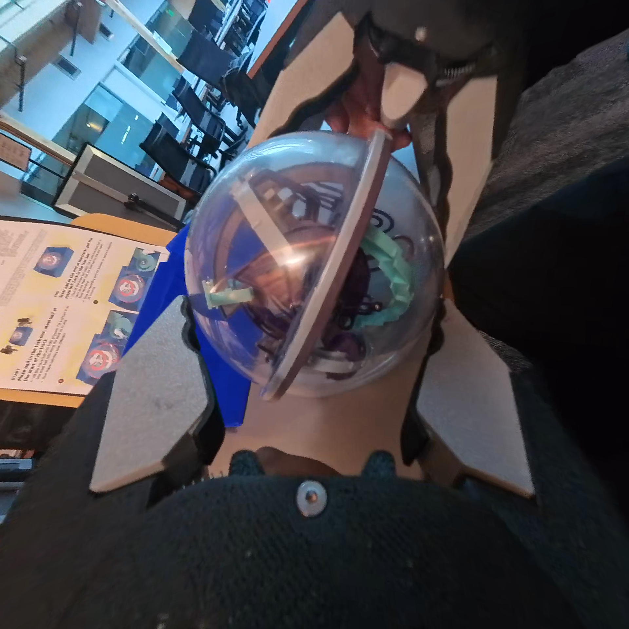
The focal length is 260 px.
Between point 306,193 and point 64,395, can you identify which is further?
point 64,395

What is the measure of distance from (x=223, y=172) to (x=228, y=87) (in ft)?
7.378

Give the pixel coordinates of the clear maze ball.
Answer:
(316, 262)

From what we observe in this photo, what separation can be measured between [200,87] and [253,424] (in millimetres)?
5251

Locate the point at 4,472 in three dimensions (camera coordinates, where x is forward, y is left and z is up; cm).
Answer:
(55.5, 65.2, -33.3)

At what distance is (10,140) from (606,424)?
11.953 feet

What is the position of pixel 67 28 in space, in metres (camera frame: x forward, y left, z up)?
(4.827, 4.522, 5.229)

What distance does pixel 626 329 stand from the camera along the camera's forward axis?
9.91 inches

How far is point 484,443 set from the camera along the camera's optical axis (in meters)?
0.063

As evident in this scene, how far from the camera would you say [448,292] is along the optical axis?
0.204 m

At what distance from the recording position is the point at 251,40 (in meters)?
1.923

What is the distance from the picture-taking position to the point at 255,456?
0.197 ft

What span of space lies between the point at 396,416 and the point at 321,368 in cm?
10.5

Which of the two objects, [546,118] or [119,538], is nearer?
[119,538]

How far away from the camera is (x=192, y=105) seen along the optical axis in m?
3.163

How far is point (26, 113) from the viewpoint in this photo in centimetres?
462.6

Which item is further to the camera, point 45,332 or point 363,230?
point 45,332

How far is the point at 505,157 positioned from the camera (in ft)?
3.328
